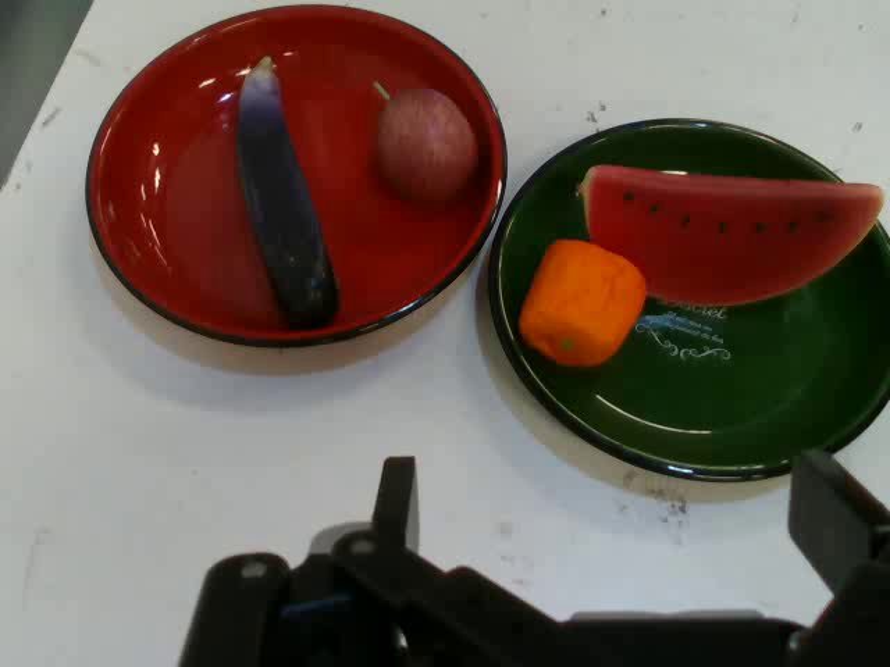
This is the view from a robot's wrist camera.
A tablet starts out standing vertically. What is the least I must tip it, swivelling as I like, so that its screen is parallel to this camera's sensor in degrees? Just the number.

63

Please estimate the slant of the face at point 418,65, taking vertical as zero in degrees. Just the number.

31

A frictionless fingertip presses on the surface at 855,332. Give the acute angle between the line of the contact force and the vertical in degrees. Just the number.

32

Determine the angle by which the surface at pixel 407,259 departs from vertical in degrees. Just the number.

88

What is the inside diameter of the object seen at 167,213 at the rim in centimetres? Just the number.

23.1

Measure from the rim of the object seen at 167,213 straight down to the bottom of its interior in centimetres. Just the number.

3.6

